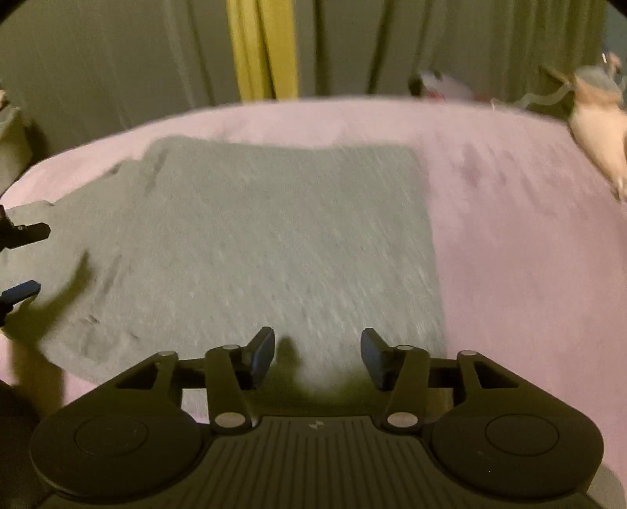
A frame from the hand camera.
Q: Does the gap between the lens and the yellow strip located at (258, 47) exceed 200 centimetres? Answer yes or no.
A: no
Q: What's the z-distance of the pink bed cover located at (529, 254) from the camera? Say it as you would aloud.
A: twenty centimetres
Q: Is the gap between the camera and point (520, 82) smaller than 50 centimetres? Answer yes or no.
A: no
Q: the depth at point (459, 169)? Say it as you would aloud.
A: twenty-six centimetres
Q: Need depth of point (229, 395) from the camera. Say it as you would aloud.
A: seven centimetres
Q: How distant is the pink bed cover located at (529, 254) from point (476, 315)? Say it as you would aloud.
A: eight centimetres
